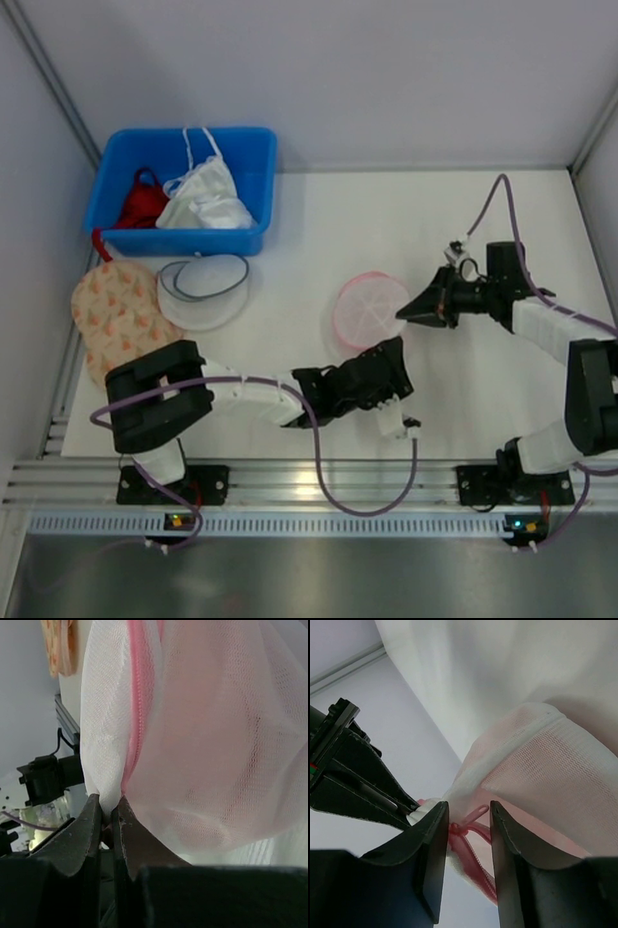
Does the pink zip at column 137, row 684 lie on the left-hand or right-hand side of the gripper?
Right
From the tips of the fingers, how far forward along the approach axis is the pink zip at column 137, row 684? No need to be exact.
9 mm
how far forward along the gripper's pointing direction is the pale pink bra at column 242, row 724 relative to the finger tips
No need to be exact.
23 mm
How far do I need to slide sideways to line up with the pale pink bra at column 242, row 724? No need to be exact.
Right: 62 mm
